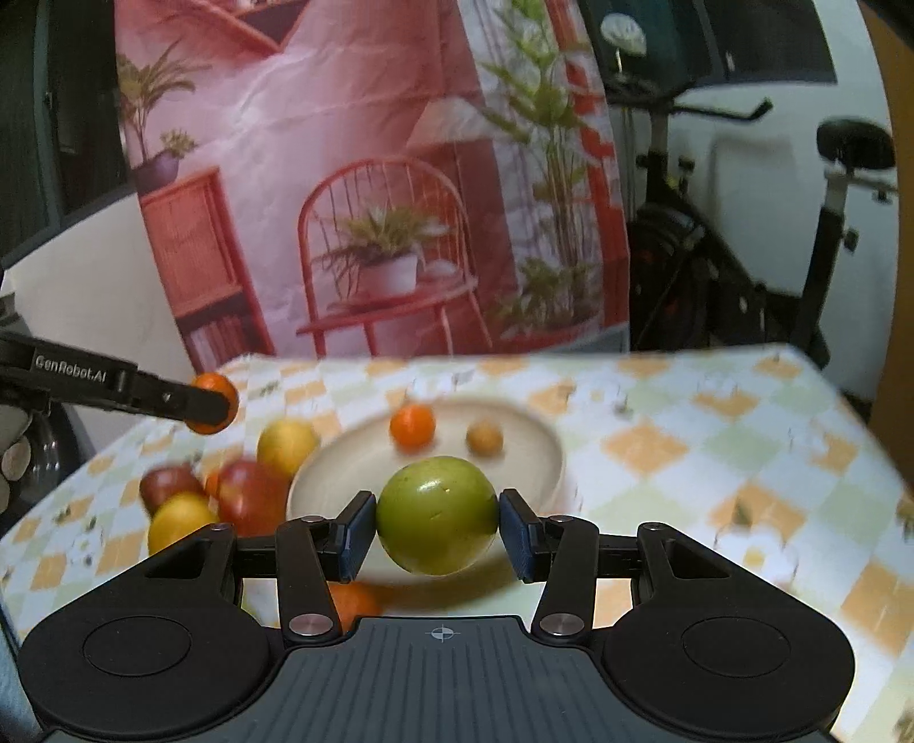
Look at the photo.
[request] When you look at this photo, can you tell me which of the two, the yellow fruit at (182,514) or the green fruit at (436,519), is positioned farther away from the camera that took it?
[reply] the yellow fruit
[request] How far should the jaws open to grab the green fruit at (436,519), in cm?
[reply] 4.0 cm
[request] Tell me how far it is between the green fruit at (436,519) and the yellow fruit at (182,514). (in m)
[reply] 0.222 m
